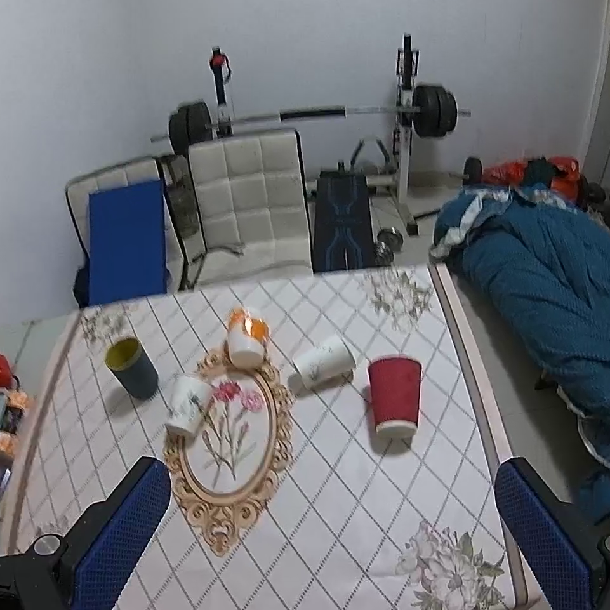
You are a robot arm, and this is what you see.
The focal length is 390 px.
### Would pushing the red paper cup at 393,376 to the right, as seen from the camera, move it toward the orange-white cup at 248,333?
no

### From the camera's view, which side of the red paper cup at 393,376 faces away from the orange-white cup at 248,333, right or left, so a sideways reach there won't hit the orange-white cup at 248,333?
right

